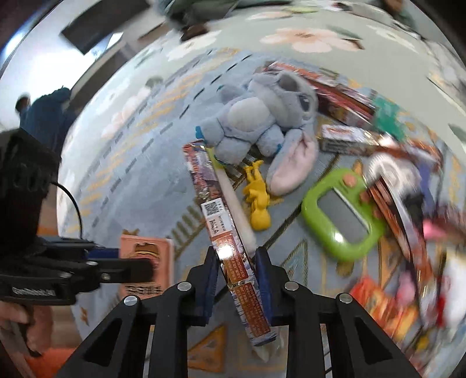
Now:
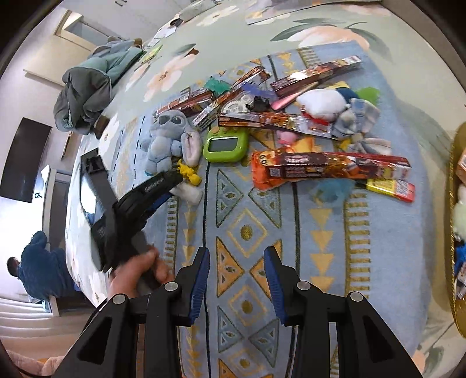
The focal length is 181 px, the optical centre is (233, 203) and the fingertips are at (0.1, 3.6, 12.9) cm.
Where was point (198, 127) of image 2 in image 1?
[324, 144]
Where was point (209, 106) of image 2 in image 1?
[362, 132]
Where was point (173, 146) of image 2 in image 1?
[268, 135]
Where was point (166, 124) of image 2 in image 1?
[287, 93]
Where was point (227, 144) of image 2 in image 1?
[347, 223]
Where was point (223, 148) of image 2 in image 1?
[337, 221]
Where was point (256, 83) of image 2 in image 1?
[428, 170]
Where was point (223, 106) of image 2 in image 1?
[378, 154]
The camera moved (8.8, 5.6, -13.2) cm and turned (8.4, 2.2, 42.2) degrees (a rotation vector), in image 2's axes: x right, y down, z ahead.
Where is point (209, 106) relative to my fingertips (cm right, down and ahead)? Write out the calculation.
In image 1: (362, 132)
Lens distortion: too large to triangulate
Depth by eye ≈ 28.0 cm
Right of the camera ≈ -4.1 cm
Down from the camera ≈ -17.0 cm
From the fingertips = (right, down, depth) - fingertips = (-4.1, -17.0, 28.0) - (0.1, 3.6, 12.9) = (-4.2, -20.6, 15.1) cm
Would closing now pinch that exact spot? no
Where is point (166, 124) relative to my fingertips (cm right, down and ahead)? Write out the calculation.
In image 1: (287, 93)
Lens distortion: too large to triangulate
Depth by eye ≈ 27.7 cm
Right of the camera ≈ -11.6 cm
Down from the camera ≈ -13.9 cm
From the fingertips = (right, down, depth) - fingertips = (-11.6, -13.9, 27.7) - (0.1, 3.6, 12.9) = (-11.7, -17.5, 14.8) cm
Would closing now pinch that exact spot? no
